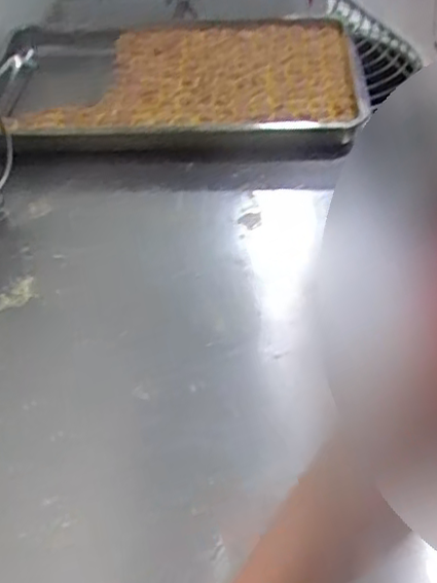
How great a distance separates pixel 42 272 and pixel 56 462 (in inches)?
10.09

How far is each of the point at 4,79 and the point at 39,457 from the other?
0.670 m

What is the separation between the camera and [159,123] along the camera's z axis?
0.964m

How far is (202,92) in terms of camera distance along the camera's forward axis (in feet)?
3.349

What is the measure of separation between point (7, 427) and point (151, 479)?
0.491 ft

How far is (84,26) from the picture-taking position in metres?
1.143

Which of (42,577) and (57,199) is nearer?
(42,577)

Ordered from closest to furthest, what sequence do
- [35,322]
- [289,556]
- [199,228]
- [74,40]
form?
[289,556] < [35,322] < [199,228] < [74,40]

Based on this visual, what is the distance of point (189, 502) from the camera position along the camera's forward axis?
0.576m

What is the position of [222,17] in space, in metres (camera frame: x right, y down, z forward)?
(0.006, -0.469, 1.223)

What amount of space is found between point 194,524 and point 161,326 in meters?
0.231

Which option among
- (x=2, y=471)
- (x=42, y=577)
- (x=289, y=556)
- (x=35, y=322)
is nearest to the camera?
(x=289, y=556)

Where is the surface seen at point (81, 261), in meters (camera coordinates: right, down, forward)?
(-0.160, -0.035, 0.803)

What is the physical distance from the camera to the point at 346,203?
94.1 centimetres

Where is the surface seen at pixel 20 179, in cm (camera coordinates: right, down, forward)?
(-26.1, -14.7, 90.7)

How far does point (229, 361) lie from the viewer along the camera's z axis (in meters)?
0.698

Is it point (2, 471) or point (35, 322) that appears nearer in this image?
point (2, 471)

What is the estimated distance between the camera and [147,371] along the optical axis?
0.673 meters

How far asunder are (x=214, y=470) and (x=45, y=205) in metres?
0.440

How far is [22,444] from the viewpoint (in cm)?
62.1

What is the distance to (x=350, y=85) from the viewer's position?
984 millimetres

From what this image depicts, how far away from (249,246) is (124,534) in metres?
0.386

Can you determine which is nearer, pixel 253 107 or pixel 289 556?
pixel 289 556
